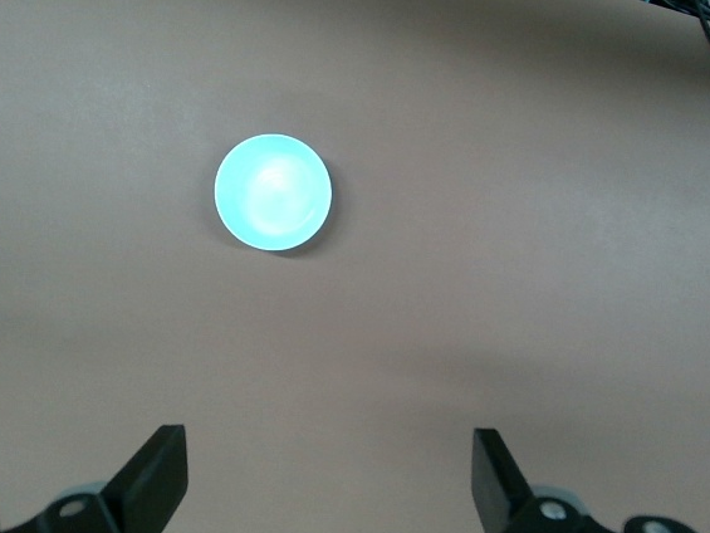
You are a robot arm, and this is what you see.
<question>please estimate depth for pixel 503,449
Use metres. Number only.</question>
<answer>0.133</answer>
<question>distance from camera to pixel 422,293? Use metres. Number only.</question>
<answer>0.560</answer>
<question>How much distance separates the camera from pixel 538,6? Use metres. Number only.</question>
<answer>0.539</answer>
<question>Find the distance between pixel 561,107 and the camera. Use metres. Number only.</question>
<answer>0.549</answer>
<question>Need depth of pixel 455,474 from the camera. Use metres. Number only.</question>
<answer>0.580</answer>
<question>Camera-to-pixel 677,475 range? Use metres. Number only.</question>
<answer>0.590</answer>
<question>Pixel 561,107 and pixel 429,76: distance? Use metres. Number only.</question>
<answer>0.157</answer>
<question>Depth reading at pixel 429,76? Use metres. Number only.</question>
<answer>0.541</answer>
